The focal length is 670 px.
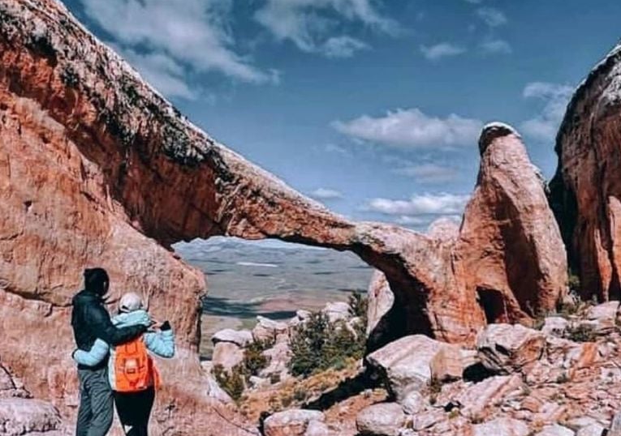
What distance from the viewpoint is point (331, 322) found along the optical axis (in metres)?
47.7

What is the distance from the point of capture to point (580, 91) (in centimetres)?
2470

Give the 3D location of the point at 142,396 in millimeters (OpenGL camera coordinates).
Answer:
(-1689, -1799, -6636)

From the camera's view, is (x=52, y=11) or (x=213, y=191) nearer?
(x=52, y=11)

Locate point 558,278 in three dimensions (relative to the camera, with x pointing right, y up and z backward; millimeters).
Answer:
(8669, -2121, -23726)

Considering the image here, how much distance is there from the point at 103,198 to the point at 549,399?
41.9 ft

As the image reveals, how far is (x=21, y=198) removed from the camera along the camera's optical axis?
11514 mm

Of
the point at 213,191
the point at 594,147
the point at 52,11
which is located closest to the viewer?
the point at 52,11

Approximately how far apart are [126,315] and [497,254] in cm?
2103

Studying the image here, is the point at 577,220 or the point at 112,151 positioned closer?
the point at 112,151

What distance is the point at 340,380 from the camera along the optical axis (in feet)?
93.5

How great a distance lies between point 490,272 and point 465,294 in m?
1.29

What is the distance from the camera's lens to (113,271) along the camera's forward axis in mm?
13314

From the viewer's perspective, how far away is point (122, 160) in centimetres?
1507

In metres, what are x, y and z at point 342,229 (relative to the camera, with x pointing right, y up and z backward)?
(1.06, -0.40, -22.74)

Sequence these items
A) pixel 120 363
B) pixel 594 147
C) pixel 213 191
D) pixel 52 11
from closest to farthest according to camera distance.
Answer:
pixel 120 363 < pixel 52 11 < pixel 213 191 < pixel 594 147

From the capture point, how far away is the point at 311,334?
4243 cm

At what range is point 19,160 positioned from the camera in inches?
459

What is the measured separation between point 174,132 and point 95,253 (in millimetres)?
4726

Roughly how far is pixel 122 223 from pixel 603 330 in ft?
48.4

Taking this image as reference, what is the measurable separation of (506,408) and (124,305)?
14.3 metres

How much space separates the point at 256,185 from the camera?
1993 centimetres
